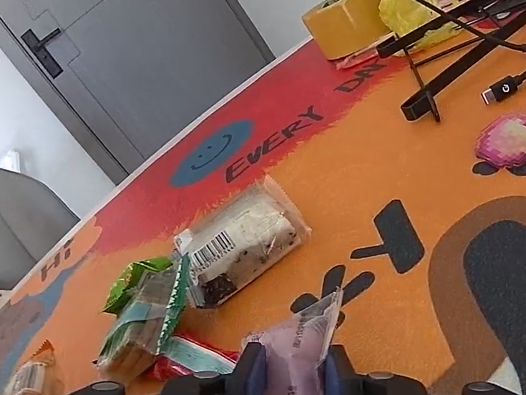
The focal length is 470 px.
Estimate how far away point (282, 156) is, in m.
0.339
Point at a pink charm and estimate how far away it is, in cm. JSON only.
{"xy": [517, 139], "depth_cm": 21.2}
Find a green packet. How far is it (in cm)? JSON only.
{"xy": [115, 299], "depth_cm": 26.1}
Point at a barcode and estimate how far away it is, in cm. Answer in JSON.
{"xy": [219, 245], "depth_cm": 23.9}
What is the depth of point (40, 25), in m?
1.479
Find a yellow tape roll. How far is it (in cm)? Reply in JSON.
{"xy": [347, 23], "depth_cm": 39.6}
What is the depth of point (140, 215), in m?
0.413
